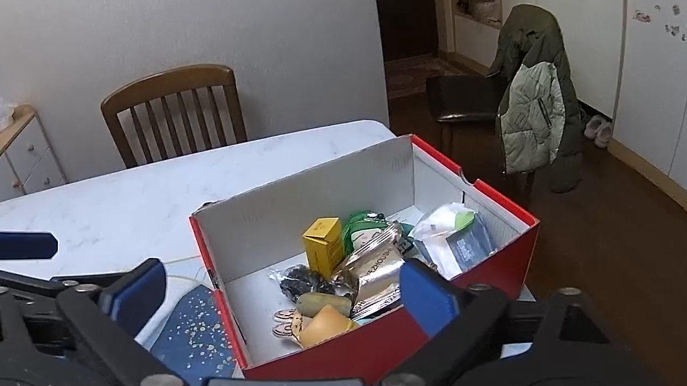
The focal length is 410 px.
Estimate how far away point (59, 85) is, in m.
1.294
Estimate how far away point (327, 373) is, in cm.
28.3
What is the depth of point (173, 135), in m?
1.350
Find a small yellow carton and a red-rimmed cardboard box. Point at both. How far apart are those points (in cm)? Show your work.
Small yellow carton: at (322, 241), depth ≈ 40.6 cm
Red-rimmed cardboard box: at (249, 236), depth ≈ 46.0 cm
Offset in the image plane ≈ 7.8 cm
Depth offset = 46.0 - 40.6 = 5.4 cm
Straight-line distance = sqrt(offset in the image plane^2 + depth offset^2) = sqrt(7.8^2 + 5.4^2) = 9.5 cm
